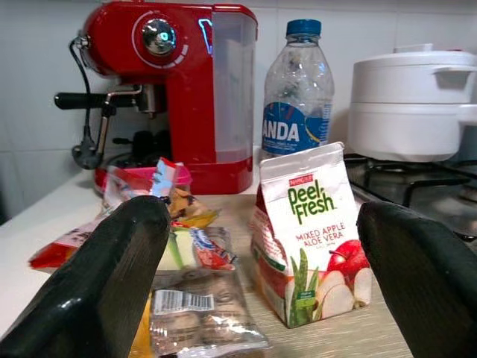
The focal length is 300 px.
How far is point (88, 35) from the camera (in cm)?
39.2
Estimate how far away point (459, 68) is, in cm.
42.8
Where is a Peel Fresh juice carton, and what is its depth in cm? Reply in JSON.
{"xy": [309, 231], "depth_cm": 20.3}
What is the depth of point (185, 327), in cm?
16.8
